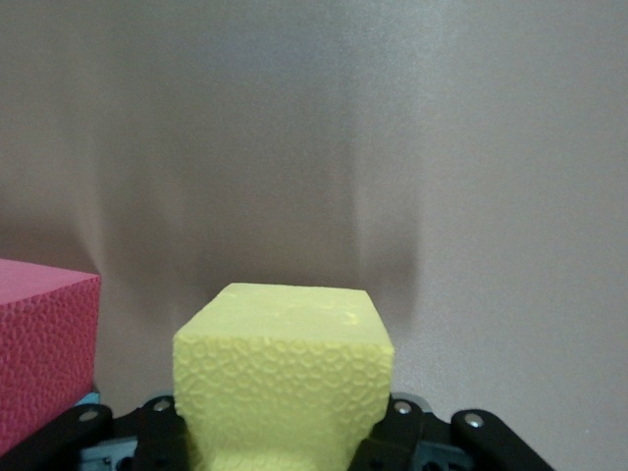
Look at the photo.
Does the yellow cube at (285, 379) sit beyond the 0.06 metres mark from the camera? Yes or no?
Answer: yes
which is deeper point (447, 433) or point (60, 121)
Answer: Looks like point (60, 121).
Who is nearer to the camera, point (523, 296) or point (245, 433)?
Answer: Closer: point (245, 433)
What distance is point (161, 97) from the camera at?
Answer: Around 0.172 metres.
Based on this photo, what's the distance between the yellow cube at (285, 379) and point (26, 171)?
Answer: Around 0.165 metres.
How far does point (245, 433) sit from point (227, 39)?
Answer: My estimate is 0.157 metres.
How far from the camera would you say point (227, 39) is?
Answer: It's 0.168 metres away.
